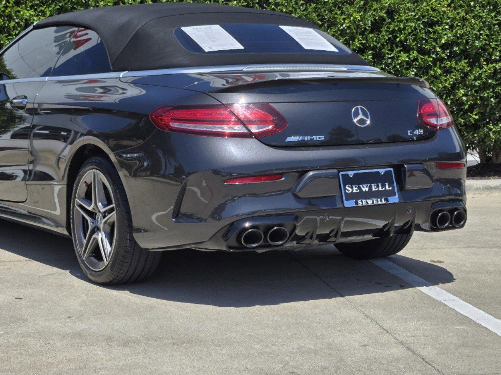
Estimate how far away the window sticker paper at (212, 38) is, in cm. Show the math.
Edge pixels: (181, 28), (243, 48)
Actual size: about 37.8 cm
Size in pixels = sqrt((243 - 181)^2 + (48 - 28)^2) = 65 px
Focal length: about 860 px
Distance = focal length * actual size / size in pixels = 860 * 37.8 / 65 = 500.1 cm
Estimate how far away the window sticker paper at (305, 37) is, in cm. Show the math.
Edge pixels: (280, 26), (338, 51)
Actual size: about 39.2 cm
Size in pixels = sqrt((338 - 280)^2 + (51 - 26)^2) = 63 px
Distance = focal length * actual size / size in pixels = 860 * 39.2 / 63 = 535.1 cm
